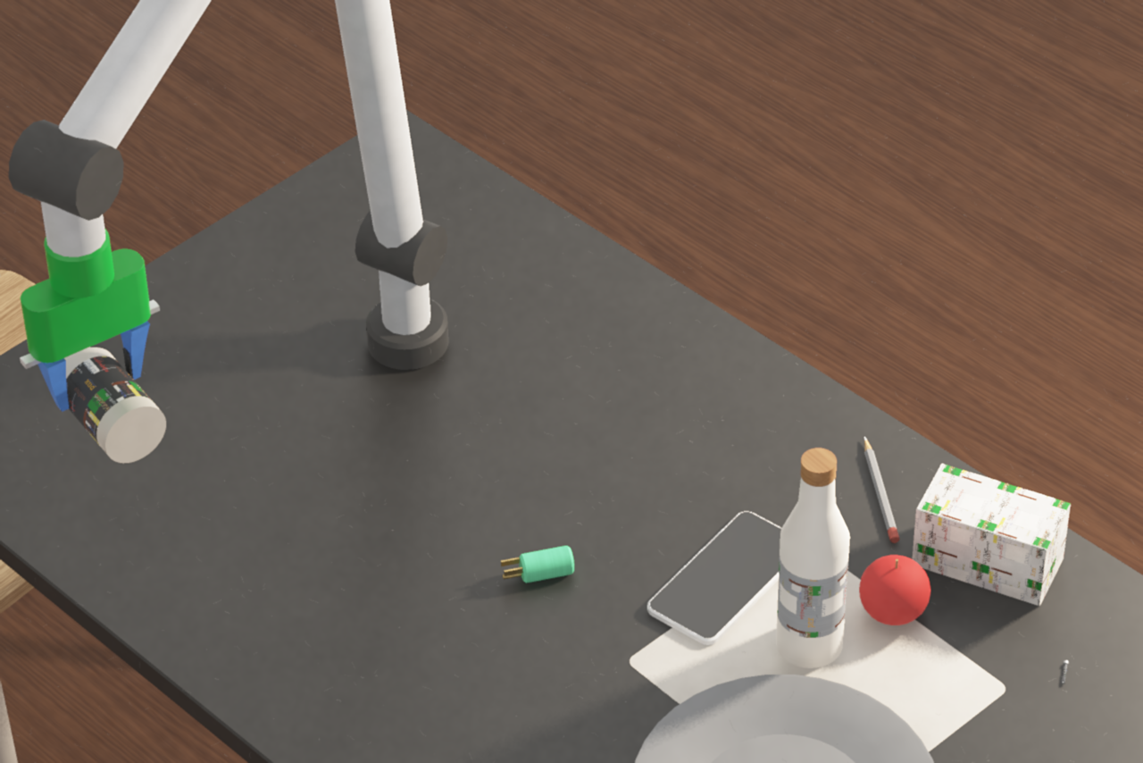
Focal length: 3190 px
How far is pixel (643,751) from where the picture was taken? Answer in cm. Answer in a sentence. The picture puts pixel (643,751) at a depth of 275 centimeters.
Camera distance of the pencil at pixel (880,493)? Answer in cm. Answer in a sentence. Along the camera's viewing axis, the pencil at pixel (880,493) is 299 centimeters out.
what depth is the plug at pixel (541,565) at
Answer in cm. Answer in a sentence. Seen from the camera, the plug at pixel (541,565) lies at a depth of 291 centimeters.
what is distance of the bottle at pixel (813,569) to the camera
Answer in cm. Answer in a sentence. The bottle at pixel (813,569) appears at a camera distance of 276 centimeters.
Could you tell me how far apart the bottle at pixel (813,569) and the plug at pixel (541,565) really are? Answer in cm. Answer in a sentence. distance from the bottle at pixel (813,569) to the plug at pixel (541,565) is roughly 28 centimeters
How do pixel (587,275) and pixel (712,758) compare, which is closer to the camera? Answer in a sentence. Of the two, pixel (587,275) and pixel (712,758), the one nearest the camera is pixel (712,758).
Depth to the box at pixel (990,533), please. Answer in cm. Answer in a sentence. The camera is separated from the box at pixel (990,533) by 287 centimeters.
